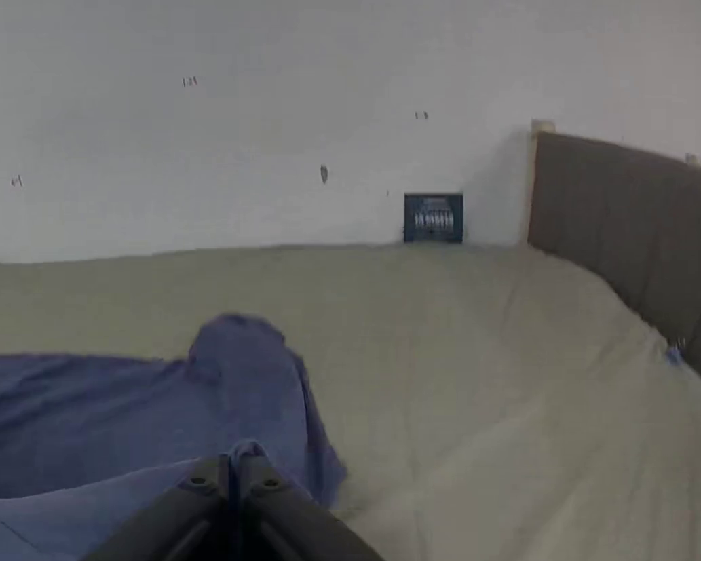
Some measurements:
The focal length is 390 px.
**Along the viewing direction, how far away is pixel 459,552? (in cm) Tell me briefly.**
Looks like 27.3 cm.

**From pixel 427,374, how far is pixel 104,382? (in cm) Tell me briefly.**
Approximately 42.7 cm.

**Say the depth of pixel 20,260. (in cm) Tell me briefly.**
Around 97.5 cm.

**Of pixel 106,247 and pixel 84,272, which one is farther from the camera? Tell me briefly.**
The more distant is pixel 106,247.

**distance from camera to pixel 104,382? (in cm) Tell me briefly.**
The depth is 41.6 cm.

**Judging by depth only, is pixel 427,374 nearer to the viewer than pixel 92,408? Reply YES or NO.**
NO

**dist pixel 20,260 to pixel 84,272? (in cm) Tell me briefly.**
Looks like 45.4 cm.

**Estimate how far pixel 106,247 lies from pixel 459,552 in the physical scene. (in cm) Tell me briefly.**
About 116.6 cm apart.

